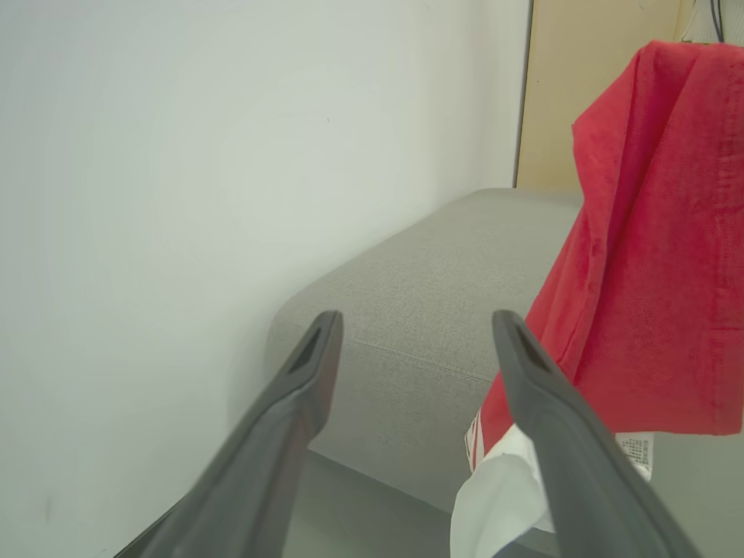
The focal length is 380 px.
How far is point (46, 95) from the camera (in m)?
0.355
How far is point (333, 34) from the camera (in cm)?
66.5
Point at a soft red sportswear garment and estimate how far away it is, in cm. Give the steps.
Location: (637, 315)
Opposite edges: (629, 430), (661, 42)
Span in pixels = sqrt((661 - 629)**2 + (430 - 42)**2) = 389 px
True span ~ 23.3 cm
Depth = focal length * true span / span in pixels = 380 * 23.3 / 389 = 22.8 cm
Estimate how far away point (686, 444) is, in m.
0.739
